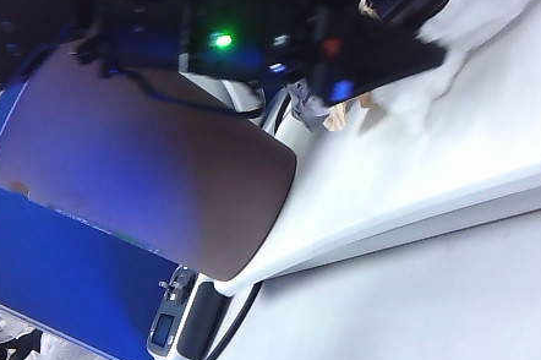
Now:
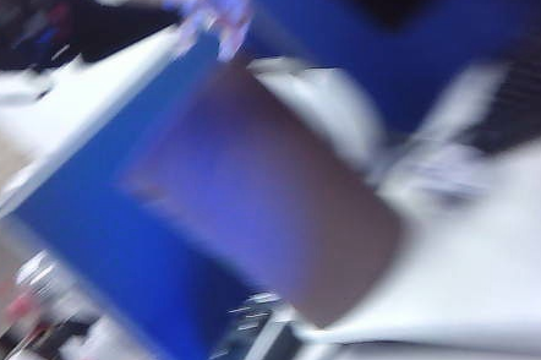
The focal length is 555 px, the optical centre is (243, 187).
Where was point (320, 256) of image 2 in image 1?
[210, 207]
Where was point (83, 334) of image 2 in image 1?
[37, 348]
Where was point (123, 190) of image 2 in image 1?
[17, 193]
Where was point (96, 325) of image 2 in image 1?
[42, 336]
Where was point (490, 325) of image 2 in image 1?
[364, 230]
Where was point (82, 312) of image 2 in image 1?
[28, 328]
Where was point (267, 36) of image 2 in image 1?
hidden
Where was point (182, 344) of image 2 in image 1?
[118, 331]
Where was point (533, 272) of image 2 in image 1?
[392, 169]
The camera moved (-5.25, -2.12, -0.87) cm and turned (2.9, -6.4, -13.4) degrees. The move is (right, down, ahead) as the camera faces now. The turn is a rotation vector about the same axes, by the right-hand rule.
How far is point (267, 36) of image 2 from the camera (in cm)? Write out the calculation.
Match in image 1: hidden, so can't triangulate
Estimated depth: about 105.5 cm
